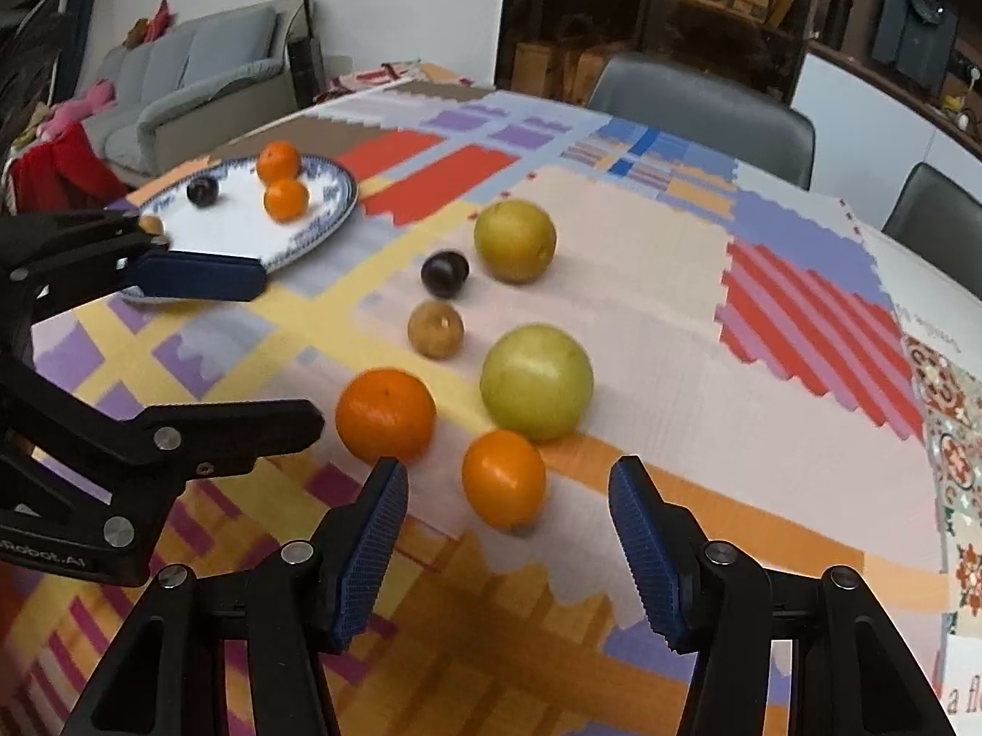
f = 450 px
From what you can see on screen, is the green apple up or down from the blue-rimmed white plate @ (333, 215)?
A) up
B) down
B
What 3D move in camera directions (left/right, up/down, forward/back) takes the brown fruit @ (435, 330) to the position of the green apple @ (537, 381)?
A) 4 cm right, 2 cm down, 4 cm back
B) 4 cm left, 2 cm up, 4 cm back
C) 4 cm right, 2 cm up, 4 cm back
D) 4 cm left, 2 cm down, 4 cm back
A
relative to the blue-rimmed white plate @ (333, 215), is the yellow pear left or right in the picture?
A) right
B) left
A
